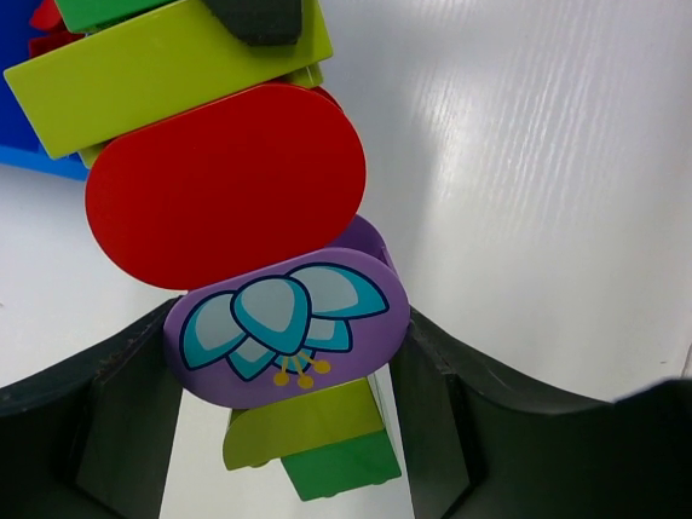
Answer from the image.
front-most of the yellow-green brick @ <172, 59>, the small green brick @ <362, 461>: The yellow-green brick.
the small green brick @ <362, 461> measured length: 3.0 centimetres.
